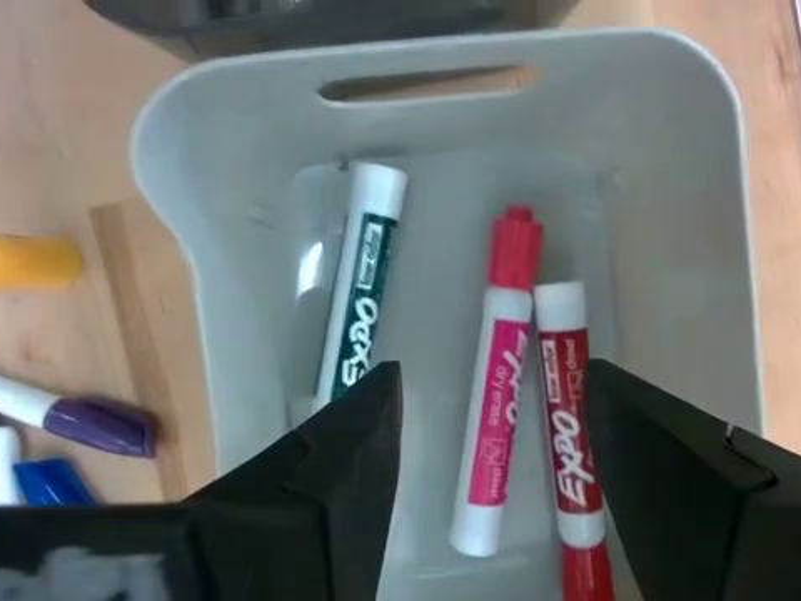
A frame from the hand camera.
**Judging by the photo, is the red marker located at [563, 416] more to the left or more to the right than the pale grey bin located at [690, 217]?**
left

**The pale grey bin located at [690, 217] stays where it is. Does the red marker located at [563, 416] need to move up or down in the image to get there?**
up

